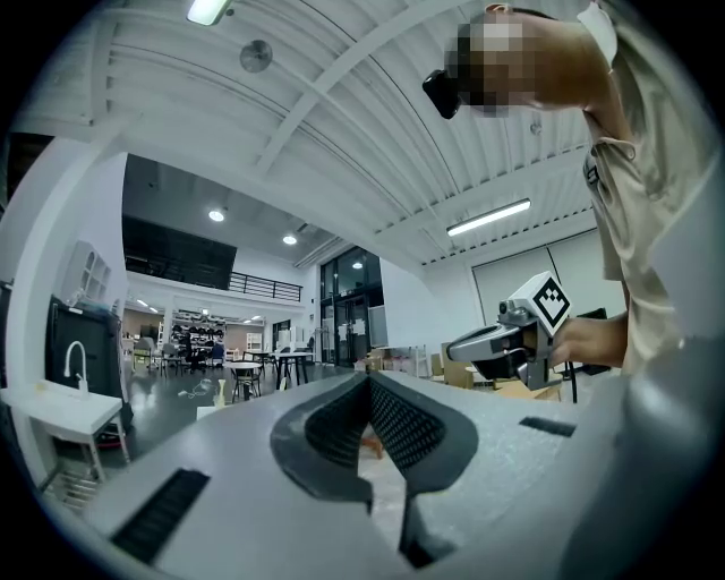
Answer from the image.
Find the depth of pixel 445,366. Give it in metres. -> 3.320 m
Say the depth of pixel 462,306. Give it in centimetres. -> 350.2 cm
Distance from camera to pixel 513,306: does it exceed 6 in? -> yes
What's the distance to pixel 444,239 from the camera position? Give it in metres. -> 3.038 m
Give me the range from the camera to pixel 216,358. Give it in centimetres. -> 453.1 cm
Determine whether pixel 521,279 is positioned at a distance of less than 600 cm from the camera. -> yes
